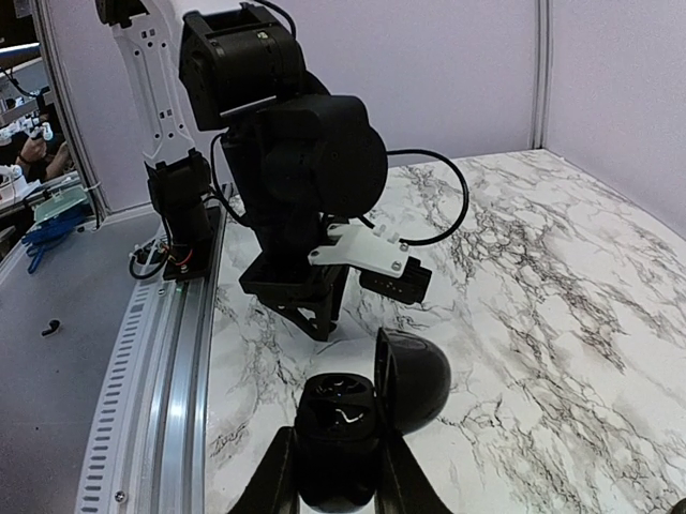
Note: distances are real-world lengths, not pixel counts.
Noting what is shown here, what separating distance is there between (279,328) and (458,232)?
277mm

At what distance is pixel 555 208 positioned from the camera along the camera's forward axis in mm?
519

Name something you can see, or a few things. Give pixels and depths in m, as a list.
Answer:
- metal rail (172, 353): 0.362 m
- black charging case (334, 434): 0.076 m

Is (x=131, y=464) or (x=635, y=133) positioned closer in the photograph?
(x=131, y=464)

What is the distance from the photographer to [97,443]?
0.269 m

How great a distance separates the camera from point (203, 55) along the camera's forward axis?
20.3cm

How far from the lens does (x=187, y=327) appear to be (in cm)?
39.6

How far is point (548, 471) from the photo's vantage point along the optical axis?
0.212m

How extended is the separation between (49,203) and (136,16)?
62.2 centimetres

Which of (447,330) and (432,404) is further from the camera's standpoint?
(447,330)

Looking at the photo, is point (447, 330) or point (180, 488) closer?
point (180, 488)

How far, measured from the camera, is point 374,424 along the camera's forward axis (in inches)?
3.08

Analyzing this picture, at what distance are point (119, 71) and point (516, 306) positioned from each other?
748 mm

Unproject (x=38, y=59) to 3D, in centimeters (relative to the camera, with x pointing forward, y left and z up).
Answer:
(55.6, 65.8, 43.4)

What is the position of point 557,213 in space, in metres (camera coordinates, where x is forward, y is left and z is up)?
(0.505, -0.352, 0.064)

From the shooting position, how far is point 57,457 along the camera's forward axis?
0.821 feet

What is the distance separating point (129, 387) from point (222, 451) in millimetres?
138

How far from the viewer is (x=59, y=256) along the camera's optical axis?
58.1 centimetres
